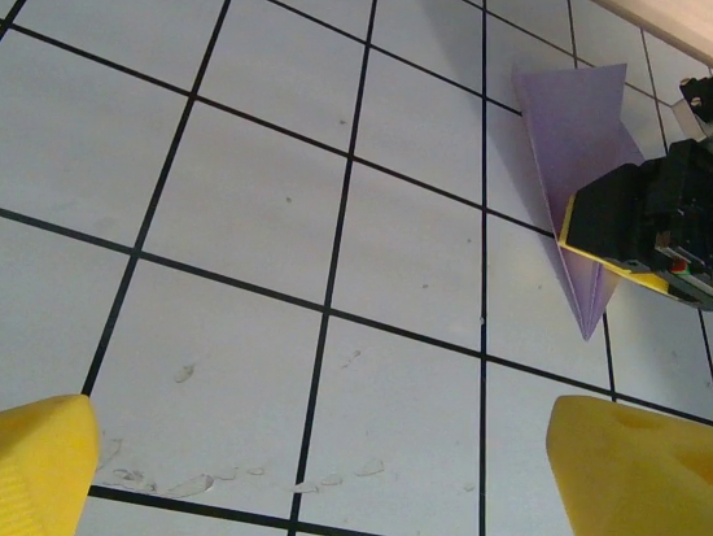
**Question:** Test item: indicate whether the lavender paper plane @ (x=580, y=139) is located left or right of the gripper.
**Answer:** right

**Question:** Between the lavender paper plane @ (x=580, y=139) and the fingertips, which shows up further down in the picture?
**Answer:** the fingertips

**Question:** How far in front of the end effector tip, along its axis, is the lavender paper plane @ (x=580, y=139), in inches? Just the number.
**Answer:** 13

